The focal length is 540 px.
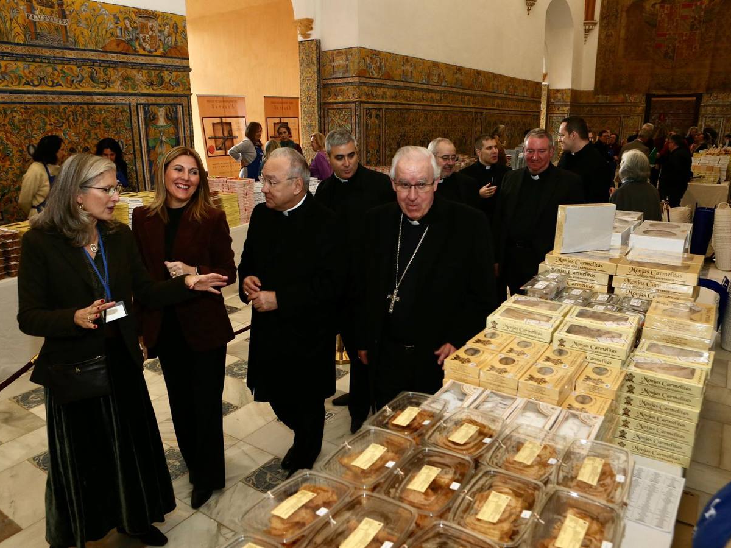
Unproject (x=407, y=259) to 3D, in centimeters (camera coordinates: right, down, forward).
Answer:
(22, -8, 288)

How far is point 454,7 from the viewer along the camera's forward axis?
12.3 metres

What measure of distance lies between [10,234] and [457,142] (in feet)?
33.7

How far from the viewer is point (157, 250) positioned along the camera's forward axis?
118 inches

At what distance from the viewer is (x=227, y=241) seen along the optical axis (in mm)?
3091

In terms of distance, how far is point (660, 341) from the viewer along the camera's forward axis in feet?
8.39

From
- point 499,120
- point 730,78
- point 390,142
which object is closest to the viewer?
point 390,142

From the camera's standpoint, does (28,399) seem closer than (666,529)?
No

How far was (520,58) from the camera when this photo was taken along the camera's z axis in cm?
1644

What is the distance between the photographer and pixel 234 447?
3893mm

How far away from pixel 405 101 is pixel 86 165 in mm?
9089

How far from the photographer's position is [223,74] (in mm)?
15754

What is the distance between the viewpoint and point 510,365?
2268mm

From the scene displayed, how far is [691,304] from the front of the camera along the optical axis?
9.35 feet

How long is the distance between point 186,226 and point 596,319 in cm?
221

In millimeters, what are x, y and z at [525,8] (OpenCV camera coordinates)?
(4831, -8027, 16330)

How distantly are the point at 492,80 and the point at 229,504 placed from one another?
13730 mm

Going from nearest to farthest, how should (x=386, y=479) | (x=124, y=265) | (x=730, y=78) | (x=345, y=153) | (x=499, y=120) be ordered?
(x=386, y=479) → (x=124, y=265) → (x=345, y=153) → (x=499, y=120) → (x=730, y=78)

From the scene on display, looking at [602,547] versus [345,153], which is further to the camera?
[345,153]

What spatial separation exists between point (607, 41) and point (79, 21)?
2104cm

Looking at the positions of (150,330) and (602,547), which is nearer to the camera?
(602,547)

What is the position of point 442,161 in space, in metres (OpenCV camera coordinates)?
(0.69, -1.02, 4.86)

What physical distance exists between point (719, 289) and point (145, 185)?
6.69m
